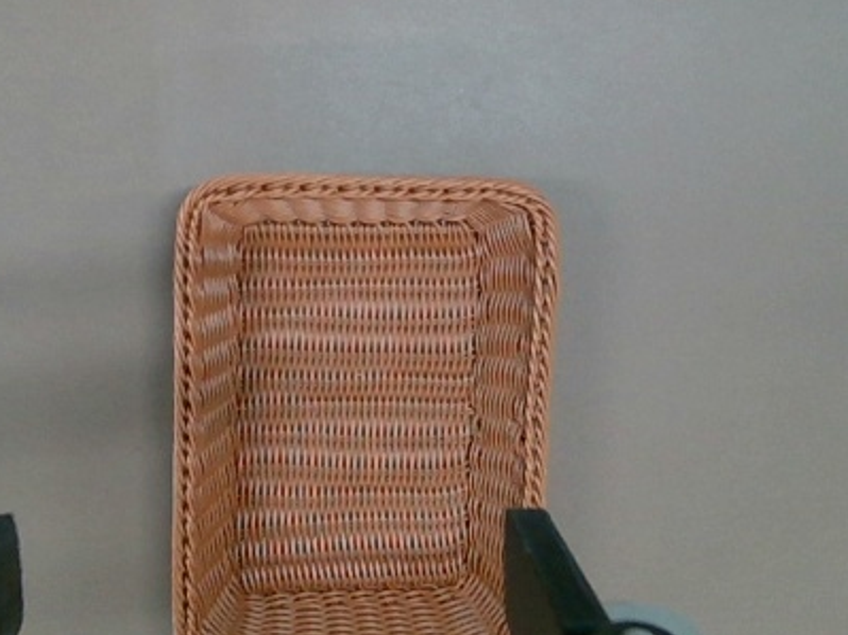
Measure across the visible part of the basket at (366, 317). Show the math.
True span ~ 23.6 cm
Opposite edges: (178, 428), (546, 430)
Span in pixels = sqrt((546 - 178)**2 + (430 - 428)**2) = 368 px
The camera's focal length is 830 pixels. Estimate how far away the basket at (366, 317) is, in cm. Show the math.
Distance from the camera = focal length * true span / span in pixels = 830 * 23.6 / 368 = 53.2 cm
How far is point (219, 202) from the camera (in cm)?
52.6
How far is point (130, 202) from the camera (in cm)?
57.1
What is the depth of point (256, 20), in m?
0.561
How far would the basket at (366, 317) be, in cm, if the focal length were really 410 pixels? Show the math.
Distance from the camera = focal length * true span / span in pixels = 410 * 23.6 / 368 = 26.3 cm
